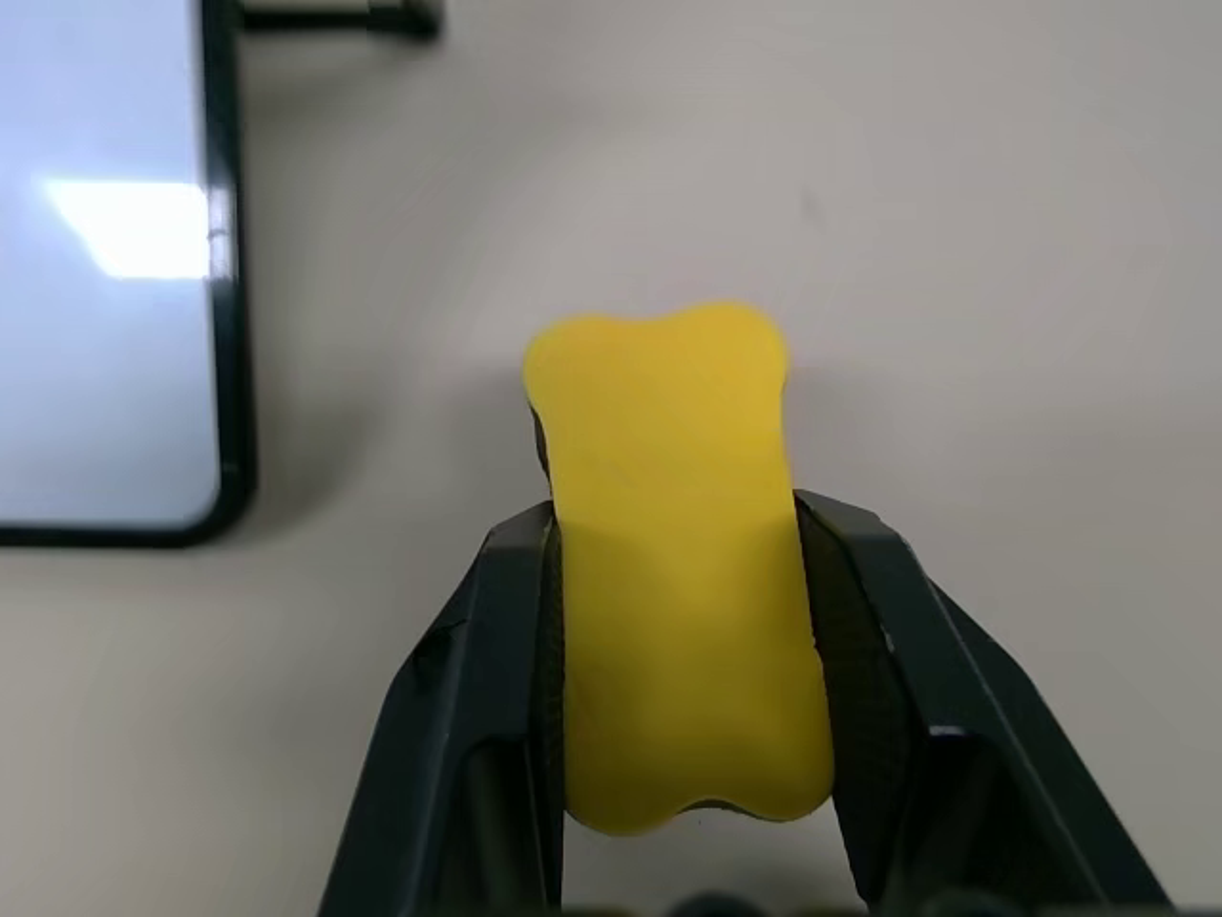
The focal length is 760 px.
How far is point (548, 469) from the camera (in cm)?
9.2
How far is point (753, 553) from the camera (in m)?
0.086
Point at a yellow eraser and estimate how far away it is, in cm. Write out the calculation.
Location: (694, 669)
Edges: (654, 320), (702, 803)
Span in pixels = sqrt((702 - 654)^2 + (803 - 320)^2) = 485 px
True span ≈ 5.7 cm
Depth = focal length * true span / span in pixels = 760 * 5.7 / 485 = 8.9 cm
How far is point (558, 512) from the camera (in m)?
0.088
